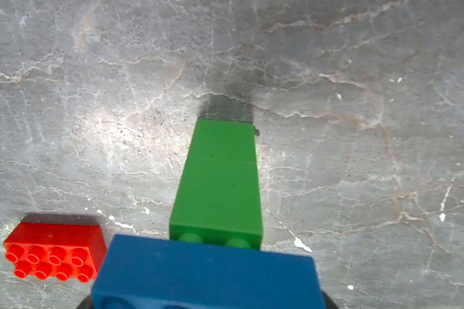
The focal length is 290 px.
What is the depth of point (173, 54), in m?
0.15
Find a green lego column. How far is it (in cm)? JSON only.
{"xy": [215, 211], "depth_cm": 10.2}
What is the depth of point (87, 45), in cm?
14.8
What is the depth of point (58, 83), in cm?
16.0
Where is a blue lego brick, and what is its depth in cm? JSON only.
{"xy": [224, 307], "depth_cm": 7.5}
